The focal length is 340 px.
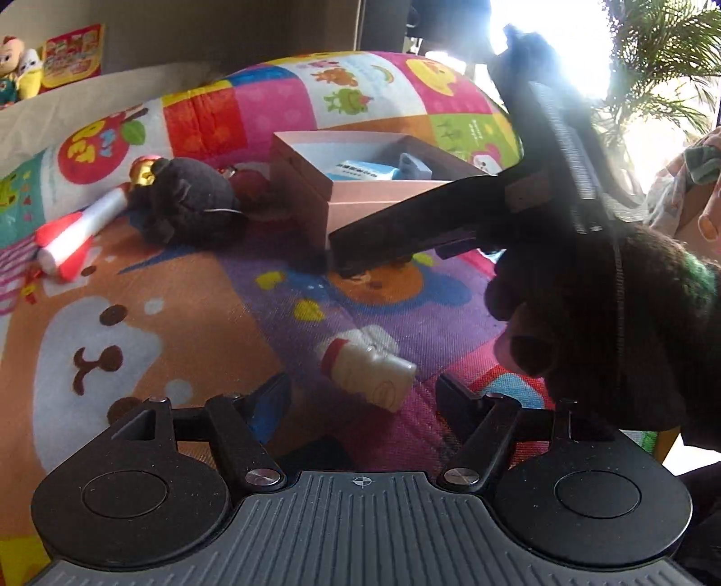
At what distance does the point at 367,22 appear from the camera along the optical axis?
783 mm

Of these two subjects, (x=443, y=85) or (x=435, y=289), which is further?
(x=443, y=85)

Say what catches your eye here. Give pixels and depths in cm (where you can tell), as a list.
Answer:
- box [307,180]: 27.1 cm
- red cap [333,355]
- plant [654,68]

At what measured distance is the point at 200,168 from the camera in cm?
24.2

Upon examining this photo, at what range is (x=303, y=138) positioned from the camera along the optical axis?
1.230ft

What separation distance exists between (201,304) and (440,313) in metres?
0.17

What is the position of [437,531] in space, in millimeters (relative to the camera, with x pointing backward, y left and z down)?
(-46, -13, 40)

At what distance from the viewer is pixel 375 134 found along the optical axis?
1.361 feet

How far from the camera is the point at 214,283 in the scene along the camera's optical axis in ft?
0.75

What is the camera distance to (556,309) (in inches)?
4.57

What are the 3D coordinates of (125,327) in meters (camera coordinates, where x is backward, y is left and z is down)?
(-0.180, 0.153, 0.019)

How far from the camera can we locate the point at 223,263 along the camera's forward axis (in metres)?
0.25

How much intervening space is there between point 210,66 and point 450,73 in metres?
0.69

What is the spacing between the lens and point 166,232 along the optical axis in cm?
23.5

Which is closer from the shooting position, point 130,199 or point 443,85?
point 130,199

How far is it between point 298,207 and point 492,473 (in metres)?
0.28

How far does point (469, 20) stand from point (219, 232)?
71.49 inches

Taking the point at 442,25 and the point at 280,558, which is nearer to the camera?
the point at 280,558
